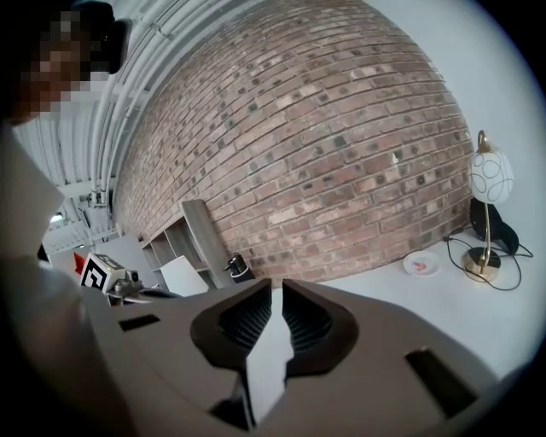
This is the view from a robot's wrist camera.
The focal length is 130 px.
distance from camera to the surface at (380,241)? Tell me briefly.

41.8cm from the camera.

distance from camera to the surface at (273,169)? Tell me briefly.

48.5cm from the camera.

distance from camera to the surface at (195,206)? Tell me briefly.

58.0cm from the camera.

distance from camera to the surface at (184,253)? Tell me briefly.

66.5cm from the camera.

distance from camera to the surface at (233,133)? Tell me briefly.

49.8cm from the camera.

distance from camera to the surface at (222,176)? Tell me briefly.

56.3cm from the camera.

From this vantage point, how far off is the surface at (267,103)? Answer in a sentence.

It's roughly 42.6cm from the lens.

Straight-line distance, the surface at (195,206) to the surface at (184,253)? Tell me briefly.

roughly 32.5cm

